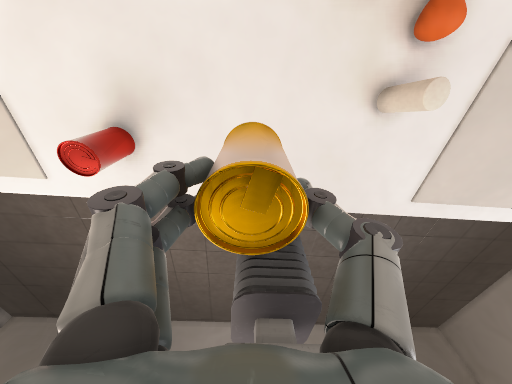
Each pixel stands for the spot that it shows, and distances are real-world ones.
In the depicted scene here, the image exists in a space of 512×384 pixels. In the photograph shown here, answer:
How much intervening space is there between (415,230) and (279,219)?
2197mm

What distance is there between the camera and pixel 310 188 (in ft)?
0.366

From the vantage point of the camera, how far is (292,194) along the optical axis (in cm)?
8.9

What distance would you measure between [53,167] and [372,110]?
659mm

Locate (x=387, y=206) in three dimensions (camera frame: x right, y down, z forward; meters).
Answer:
(0.327, 0.036, 0.450)

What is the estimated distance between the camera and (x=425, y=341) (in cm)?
254.6

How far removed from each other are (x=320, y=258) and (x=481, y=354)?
2.476 m

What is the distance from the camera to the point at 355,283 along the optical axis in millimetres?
58

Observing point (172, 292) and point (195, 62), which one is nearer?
point (195, 62)

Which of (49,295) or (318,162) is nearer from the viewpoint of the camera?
(318,162)

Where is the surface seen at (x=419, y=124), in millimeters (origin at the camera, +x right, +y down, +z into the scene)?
(316, -130, 349)

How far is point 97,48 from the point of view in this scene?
0.284 metres

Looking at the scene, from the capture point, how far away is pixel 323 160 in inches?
15.16

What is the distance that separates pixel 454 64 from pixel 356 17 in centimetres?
18.9

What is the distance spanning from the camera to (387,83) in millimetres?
313

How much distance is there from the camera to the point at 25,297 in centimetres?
218.4

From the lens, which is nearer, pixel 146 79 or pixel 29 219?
pixel 146 79

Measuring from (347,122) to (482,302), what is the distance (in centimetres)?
355.3

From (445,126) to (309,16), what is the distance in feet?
1.080

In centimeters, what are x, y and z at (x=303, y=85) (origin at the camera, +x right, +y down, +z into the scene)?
(8.2, -18.5, 31.3)

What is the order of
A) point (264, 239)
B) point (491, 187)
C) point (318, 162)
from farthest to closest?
point (491, 187)
point (318, 162)
point (264, 239)

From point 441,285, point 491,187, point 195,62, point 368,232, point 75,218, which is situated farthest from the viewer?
point 441,285

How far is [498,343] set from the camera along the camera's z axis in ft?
6.785
